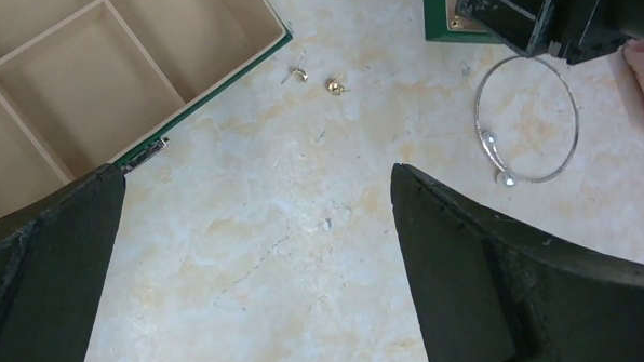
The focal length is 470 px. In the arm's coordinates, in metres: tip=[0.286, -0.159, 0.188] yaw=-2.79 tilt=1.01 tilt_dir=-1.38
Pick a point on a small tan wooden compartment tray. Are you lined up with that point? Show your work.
Small tan wooden compartment tray: pixel (23, 17)
Spot straight below the gripper: (192, 174)
Gap right in the picture ≈ -0.109 m
Gap up in the picture ≈ 0.098 m
Picture right, in the arm's axes = (cos(yaw), sin(yaw)) = (cos(-2.79), sin(-2.79)) = (-0.939, -0.344)
Picture up, in the arm's axes = (-sin(yaw), cos(yaw)) = (0.344, -0.939)
Move = gap right · picture right + gap up · picture up = -0.109 · (-0.939, -0.344) + 0.098 · (0.344, -0.939) = (0.136, -0.055) m
Target = tip + move = (0.286, -0.159) + (0.136, -0.055) = (0.422, -0.214) m
Length of the move = √(0.136² + (-0.055)²) = 0.147 m
Lined up (within 0.02 m)? 0.147 ≥ 0.02, so no
